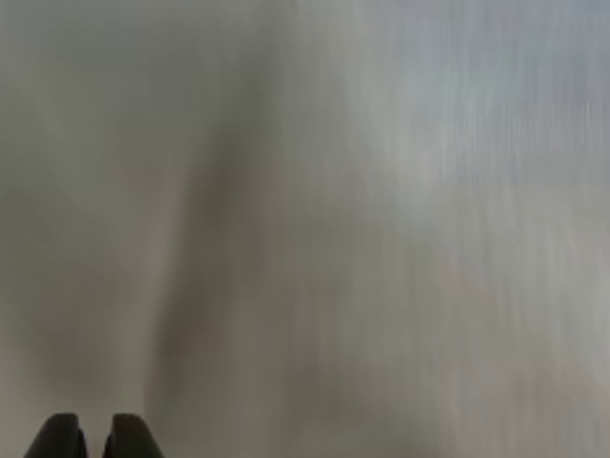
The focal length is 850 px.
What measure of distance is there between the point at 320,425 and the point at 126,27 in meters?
0.090

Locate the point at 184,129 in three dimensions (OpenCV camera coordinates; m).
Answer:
(-0.020, -0.017, 0.143)

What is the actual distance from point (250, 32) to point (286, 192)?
31 millimetres

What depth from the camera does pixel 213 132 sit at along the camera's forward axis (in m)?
0.147

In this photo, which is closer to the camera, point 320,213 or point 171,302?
point 171,302

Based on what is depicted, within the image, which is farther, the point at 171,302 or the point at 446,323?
the point at 446,323

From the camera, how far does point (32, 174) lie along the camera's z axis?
12.5cm

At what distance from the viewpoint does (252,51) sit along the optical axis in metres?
0.149

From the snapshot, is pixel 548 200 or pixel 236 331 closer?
pixel 236 331

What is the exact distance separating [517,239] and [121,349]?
10.5 cm

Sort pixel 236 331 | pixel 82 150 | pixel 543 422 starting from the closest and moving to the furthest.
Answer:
1. pixel 82 150
2. pixel 236 331
3. pixel 543 422

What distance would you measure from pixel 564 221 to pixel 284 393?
0.088 m

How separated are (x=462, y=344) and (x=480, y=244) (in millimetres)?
22

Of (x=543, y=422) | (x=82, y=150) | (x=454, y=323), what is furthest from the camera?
(x=543, y=422)

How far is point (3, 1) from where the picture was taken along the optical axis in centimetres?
11.6

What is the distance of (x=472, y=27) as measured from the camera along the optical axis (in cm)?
18.7

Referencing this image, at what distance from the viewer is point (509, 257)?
0.685 ft

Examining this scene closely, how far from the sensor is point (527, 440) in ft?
0.733

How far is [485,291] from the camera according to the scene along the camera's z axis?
0.205m

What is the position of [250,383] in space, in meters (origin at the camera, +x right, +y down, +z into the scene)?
(-0.011, 0.029, 0.163)

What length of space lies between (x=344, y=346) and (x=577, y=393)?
0.080 metres

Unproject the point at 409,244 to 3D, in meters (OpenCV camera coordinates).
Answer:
(0.020, 0.003, 0.186)

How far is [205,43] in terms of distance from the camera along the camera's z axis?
0.466ft
